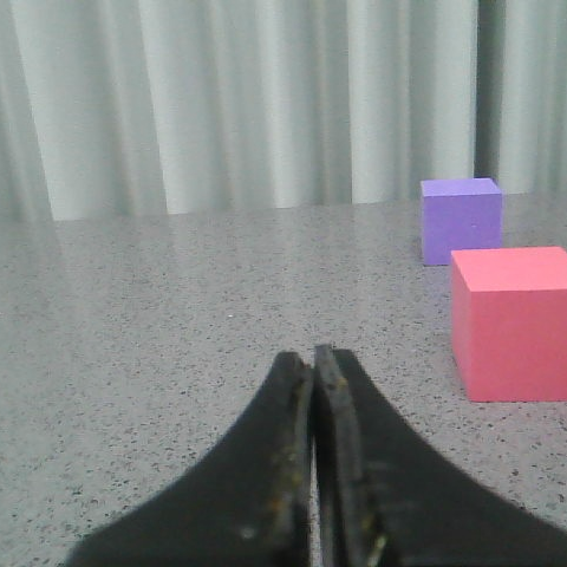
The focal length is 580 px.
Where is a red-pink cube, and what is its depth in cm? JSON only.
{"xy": [527, 304], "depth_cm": 27.3}
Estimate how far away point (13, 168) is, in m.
0.732
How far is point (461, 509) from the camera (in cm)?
6.3
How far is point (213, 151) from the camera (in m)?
0.717
